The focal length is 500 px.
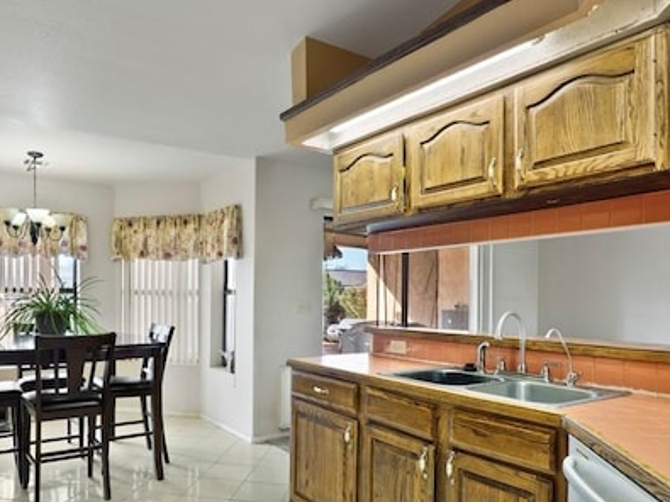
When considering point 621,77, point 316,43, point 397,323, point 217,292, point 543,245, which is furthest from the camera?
point 217,292

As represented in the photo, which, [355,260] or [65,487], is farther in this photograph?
[355,260]

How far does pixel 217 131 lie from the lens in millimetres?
3511

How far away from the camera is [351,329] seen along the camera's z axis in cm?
539

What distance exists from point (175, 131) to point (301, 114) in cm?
137

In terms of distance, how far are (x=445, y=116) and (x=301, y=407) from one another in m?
1.65

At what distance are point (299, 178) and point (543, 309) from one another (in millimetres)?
2373

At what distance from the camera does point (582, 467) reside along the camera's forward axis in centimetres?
144

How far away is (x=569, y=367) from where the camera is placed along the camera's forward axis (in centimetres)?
223

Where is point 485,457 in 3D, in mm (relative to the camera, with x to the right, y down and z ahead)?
(523, 731, 1780)

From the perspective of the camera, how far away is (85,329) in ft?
11.8

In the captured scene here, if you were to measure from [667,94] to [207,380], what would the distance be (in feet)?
14.1

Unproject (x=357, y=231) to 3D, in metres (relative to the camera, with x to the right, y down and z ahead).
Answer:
(0.12, -0.12, 3.28)

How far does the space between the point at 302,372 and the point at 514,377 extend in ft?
3.48

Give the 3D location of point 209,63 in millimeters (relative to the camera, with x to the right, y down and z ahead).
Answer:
(-632, -918, 2481)

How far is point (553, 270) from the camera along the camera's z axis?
119 inches

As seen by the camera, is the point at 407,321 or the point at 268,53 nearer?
the point at 268,53

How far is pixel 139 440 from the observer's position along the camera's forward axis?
164 inches

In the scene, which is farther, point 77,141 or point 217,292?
point 217,292

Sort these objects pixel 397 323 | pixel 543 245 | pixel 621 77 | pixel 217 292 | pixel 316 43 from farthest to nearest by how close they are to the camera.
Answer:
pixel 217 292, pixel 397 323, pixel 543 245, pixel 316 43, pixel 621 77

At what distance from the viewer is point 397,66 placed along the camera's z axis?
2.10 m

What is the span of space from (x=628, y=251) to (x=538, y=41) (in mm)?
1835

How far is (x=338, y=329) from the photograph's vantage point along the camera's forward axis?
17.9ft
